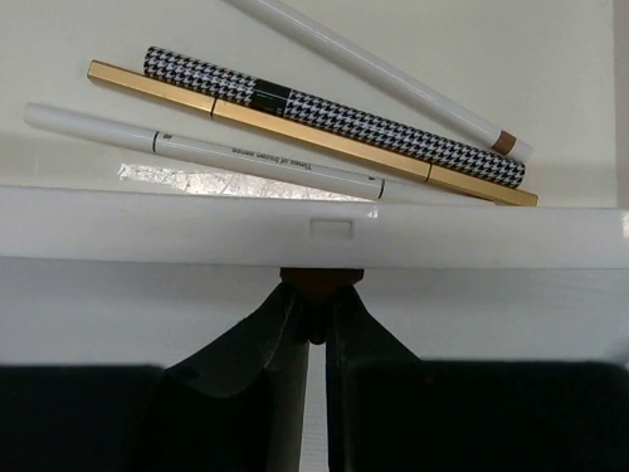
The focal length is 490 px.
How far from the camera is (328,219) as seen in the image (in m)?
0.103

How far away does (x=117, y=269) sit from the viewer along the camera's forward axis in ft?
1.020

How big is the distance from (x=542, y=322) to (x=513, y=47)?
0.719ft

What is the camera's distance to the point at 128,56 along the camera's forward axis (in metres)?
0.163

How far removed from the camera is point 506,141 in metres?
0.169

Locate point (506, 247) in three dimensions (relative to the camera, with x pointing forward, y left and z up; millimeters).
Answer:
(106, -42, -2)

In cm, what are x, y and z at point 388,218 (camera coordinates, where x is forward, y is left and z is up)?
(10.3, -1.6, 0.4)

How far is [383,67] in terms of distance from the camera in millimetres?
166

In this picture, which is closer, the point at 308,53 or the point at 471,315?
the point at 308,53

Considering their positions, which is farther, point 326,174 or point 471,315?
point 471,315

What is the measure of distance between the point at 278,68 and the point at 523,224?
0.100 metres

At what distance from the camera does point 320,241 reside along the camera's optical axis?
103 millimetres

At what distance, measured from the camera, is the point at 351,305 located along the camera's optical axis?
0.113 metres

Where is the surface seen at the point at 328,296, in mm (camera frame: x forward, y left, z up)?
(124, -4, -15)

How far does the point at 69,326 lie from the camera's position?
305 millimetres

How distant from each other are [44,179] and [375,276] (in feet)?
0.693

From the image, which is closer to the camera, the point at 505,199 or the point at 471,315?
the point at 505,199

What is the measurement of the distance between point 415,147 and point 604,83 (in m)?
0.079

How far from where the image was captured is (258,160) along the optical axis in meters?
0.164

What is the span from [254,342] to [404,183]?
97 millimetres

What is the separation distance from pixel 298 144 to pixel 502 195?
0.073m
